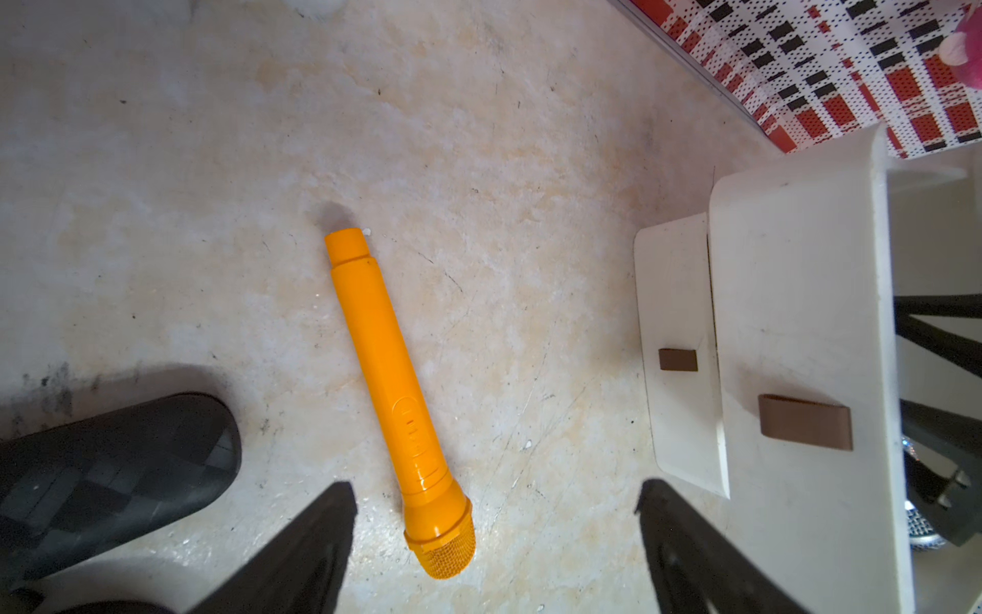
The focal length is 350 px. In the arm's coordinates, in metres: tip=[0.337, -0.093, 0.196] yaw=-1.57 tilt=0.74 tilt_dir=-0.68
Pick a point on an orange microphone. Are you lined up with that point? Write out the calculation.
Orange microphone: pixel (390, 383)
Going straight down, the gripper lands at: (380, 402)
Offset right in the image ≈ 0.006 m
Offset up in the image ≈ 0.012 m
Image right, in the arm's axes = (cos(yaw), sin(yaw)) = (cos(-1.57), sin(-1.57)) = (0.001, -1.000)
Image up, in the arm's axes = (-sin(yaw), cos(yaw)) = (1.000, 0.001)
Move = offset right * image right + offset up * image up = 0.006 * (0.001, -1.000) + 0.012 * (1.000, 0.001) = (0.012, -0.006) m
New position = tip + move = (0.337, -0.093) + (0.012, -0.006) = (0.349, -0.099) m
Distance to move = sqrt(0.012^2 + (-0.006)^2) = 0.013 m
Lined up (within 0.02 m)? 0.013 < 0.02, so yes
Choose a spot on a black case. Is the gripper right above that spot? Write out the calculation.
Black case: pixel (117, 457)
Going straight down, the gripper lands at: (380, 402)
Offset right in the image ≈ -0.122 m
Offset up in the image ≈ -0.012 m
Image right, in the arm's axes = (cos(yaw), sin(yaw)) = (cos(-1.57), sin(-1.57)) = (0.001, -1.000)
Image up, in the arm's axes = (-sin(yaw), cos(yaw)) = (1.000, 0.001)
Move = offset right * image right + offset up * image up = -0.122 * (0.001, -1.000) + (-0.012) * (1.000, 0.001) = (-0.012, 0.122) m
New position = tip + move = (0.337, -0.093) + (-0.012, 0.122) = (0.325, 0.029) m
Distance to move = sqrt((-0.012)^2 + 0.122^2) = 0.123 m
Lined up (within 0.02 m)? 0.123 >= 0.02, so no
